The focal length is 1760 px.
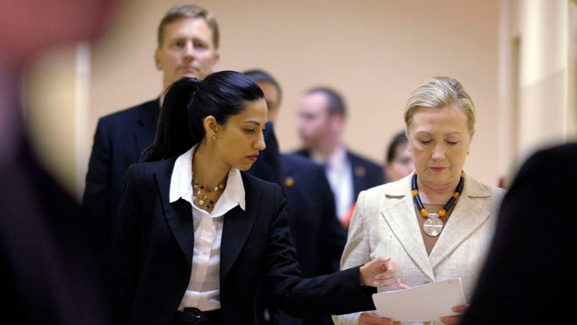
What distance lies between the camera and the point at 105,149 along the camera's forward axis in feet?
26.5

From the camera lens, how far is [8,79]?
2.38m

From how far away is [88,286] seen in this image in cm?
287

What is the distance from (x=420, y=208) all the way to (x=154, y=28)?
10.0 m

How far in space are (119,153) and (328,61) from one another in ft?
37.8

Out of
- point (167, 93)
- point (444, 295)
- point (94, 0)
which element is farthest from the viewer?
point (167, 93)

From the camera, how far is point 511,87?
594 inches

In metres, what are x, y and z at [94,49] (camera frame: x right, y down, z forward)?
(-0.25, -0.14, 2.25)

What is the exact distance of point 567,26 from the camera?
10578 millimetres

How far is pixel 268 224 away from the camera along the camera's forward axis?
677cm

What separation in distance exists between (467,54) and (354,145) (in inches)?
84.6

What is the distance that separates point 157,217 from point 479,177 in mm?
9087

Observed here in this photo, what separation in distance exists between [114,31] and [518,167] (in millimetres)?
1214

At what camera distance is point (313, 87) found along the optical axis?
19031 millimetres

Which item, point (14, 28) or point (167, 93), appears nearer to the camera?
point (14, 28)

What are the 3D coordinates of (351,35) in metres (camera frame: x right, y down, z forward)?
(0.69, -1.39, 19.37)

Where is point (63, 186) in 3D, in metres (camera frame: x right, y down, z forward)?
(-0.34, 0.04, 2.68)

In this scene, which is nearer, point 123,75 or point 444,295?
point 444,295

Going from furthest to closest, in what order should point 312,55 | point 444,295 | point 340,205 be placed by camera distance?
point 312,55, point 340,205, point 444,295

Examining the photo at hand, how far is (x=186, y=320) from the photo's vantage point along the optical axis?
637cm

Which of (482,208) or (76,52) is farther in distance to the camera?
(482,208)

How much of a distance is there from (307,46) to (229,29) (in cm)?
121

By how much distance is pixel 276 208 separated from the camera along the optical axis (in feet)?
22.6
